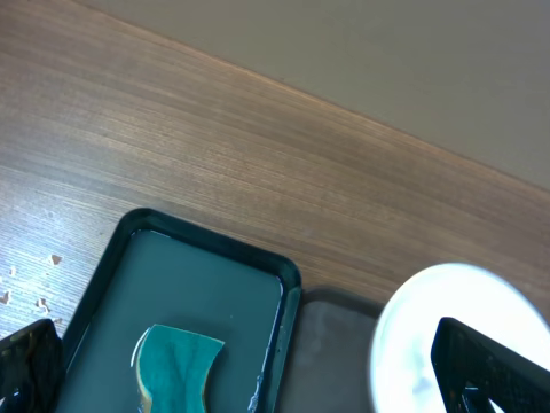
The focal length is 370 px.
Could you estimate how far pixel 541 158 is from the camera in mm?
541

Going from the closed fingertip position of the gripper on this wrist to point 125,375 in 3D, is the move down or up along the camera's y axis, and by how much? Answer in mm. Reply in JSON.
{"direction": "down", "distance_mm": 118}

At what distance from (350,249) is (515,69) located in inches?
10.92

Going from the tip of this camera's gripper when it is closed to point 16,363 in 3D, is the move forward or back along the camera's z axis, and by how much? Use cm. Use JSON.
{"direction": "back", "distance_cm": 2.1}

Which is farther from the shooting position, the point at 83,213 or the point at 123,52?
the point at 123,52

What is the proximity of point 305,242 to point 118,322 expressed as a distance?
0.711ft

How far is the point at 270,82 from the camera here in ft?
1.75

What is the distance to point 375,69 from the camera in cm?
48.5

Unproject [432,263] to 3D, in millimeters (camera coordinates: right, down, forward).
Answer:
(193, 70, 471)

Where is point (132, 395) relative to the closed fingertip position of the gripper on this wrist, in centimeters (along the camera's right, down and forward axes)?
(-11.8, 13.2, 22.2)

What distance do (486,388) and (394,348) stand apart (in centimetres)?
21.3

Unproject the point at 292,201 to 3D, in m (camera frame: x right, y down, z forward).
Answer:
(0.021, -0.006, 0.456)

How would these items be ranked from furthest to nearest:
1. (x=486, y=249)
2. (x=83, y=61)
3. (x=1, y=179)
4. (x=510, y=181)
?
(x=510, y=181), (x=486, y=249), (x=83, y=61), (x=1, y=179)

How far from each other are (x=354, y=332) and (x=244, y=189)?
20.0 centimetres

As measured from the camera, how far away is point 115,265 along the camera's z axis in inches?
14.05

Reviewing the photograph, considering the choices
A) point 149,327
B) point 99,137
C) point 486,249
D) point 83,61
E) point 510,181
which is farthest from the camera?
point 510,181

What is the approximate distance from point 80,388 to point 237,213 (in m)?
0.23

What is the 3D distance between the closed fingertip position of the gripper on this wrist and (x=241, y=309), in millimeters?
291

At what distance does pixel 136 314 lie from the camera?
0.35 m

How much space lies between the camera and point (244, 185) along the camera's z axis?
44.8 cm

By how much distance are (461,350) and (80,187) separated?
0.40 metres

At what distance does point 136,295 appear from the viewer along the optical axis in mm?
354

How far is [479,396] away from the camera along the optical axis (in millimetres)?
83

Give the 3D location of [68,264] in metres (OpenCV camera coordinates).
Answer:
(-0.205, 0.057, 0.352)

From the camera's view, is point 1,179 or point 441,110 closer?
point 1,179

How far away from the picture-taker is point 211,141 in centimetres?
46.3
